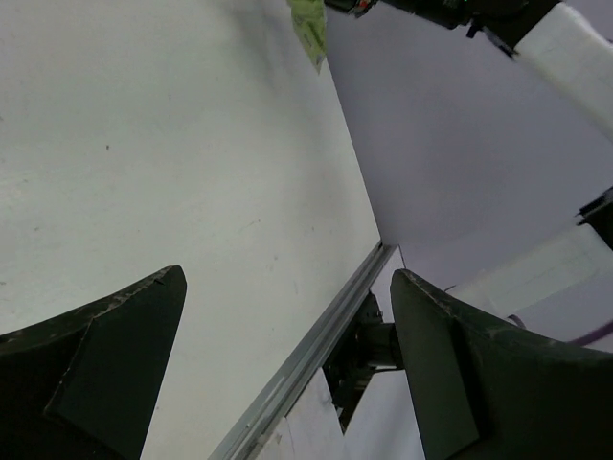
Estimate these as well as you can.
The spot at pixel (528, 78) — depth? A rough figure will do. That's 23 inches.
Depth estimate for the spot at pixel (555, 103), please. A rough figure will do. The depth is 23 inches.
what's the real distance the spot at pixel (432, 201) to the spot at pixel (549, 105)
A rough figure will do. approx 9 inches
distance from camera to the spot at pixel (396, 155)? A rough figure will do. It's roughly 28 inches from the lens.
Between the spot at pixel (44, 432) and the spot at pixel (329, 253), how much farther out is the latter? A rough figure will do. The spot at pixel (329, 253) is farther by 19 inches.
